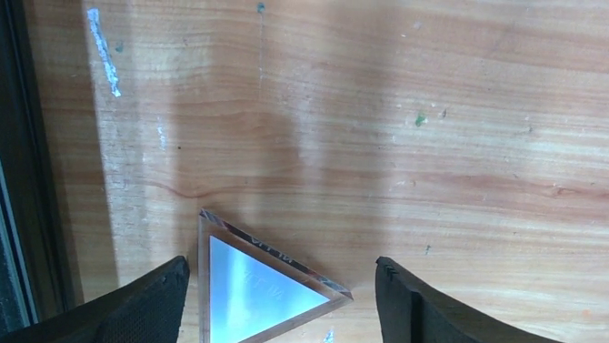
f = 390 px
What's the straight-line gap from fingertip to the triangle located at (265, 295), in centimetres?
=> Approx. 1.5 centimetres
